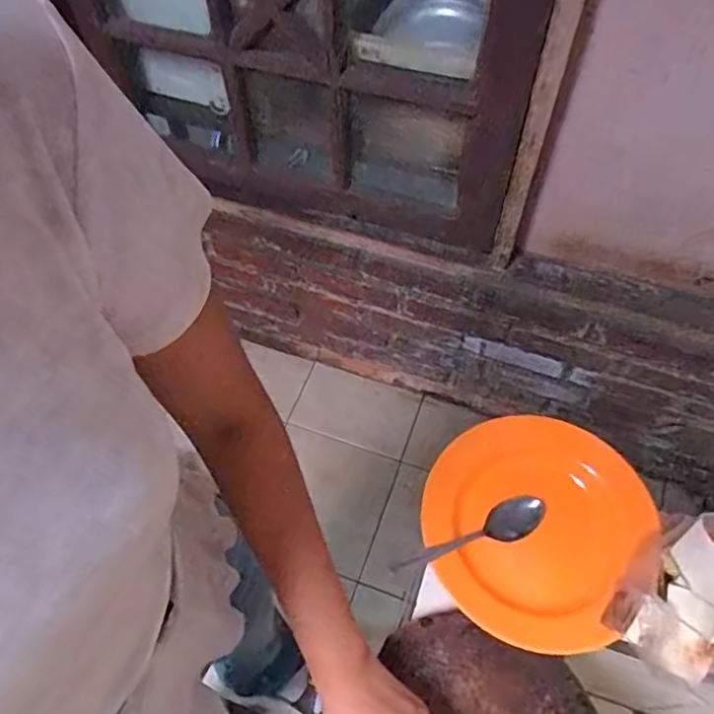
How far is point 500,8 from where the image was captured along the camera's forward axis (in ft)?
2.60

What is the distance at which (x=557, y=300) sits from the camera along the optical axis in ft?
3.59

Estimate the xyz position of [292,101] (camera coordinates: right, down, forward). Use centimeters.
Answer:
(-11.1, -44.1, 105.3)

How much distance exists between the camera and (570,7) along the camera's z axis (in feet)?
2.34

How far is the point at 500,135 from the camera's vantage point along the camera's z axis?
928mm

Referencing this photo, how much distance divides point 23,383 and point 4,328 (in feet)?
0.06

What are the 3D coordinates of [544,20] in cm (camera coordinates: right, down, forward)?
(23.3, -41.7, 75.7)

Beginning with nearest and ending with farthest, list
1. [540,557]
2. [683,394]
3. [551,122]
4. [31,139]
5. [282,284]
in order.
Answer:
[31,139] → [540,557] → [551,122] → [683,394] → [282,284]

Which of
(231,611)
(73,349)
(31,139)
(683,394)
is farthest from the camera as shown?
(683,394)

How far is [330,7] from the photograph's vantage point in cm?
85.1

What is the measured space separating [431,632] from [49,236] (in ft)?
1.44

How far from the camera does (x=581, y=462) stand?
0.59 m

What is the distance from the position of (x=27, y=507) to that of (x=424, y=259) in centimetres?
98.5

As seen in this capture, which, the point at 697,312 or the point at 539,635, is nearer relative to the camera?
the point at 539,635

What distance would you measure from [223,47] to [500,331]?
70.8 centimetres

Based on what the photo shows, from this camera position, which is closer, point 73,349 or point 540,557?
point 73,349

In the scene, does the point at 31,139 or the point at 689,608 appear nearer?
the point at 31,139

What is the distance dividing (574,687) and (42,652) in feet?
1.40

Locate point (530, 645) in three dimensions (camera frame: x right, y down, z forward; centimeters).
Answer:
(14.5, 24.2, 51.4)

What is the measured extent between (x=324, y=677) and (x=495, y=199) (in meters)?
0.81

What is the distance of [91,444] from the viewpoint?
0.23m

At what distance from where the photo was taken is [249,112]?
43.17 inches

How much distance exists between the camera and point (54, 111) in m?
0.21
